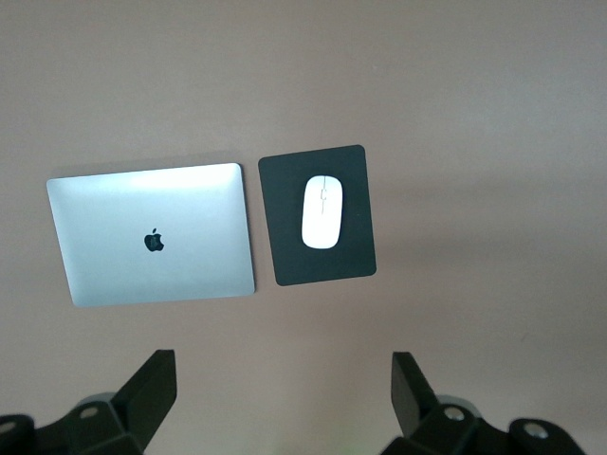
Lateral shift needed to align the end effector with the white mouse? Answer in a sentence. Measured left/right from the fingertips, the white mouse sits 36 millimetres right.
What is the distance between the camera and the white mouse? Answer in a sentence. From where the picture was taken, the white mouse is about 550 millimetres away.
